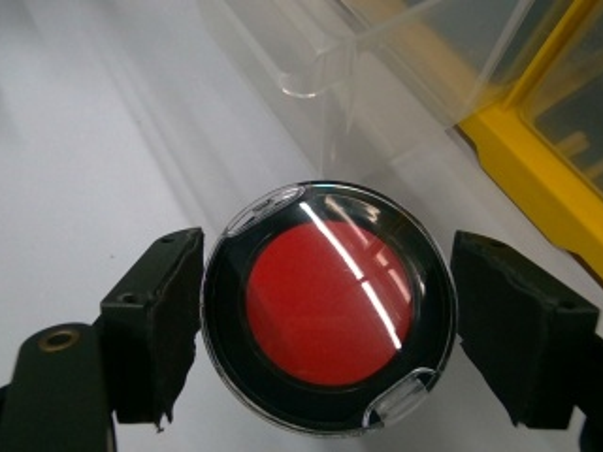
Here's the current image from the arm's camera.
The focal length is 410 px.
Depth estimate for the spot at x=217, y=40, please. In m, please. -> 0.232
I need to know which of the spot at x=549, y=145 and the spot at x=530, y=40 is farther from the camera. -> spot at x=549, y=145
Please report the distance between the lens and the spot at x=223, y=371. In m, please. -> 0.078
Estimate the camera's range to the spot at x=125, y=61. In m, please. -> 0.227
